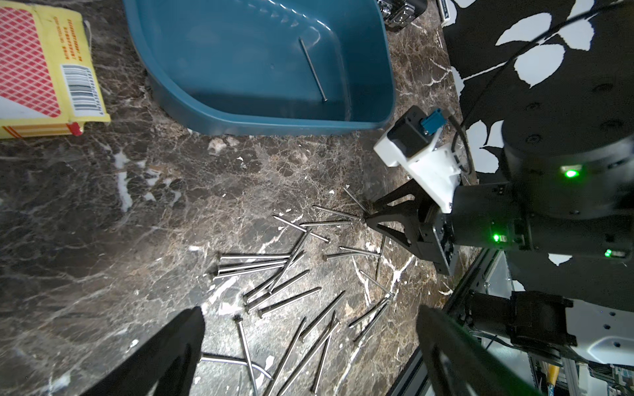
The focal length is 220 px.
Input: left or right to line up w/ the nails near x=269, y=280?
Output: left
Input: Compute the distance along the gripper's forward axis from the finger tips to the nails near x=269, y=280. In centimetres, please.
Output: 9.0 cm
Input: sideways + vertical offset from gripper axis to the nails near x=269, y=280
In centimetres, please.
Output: left: 3.9 cm, down: 7.5 cm
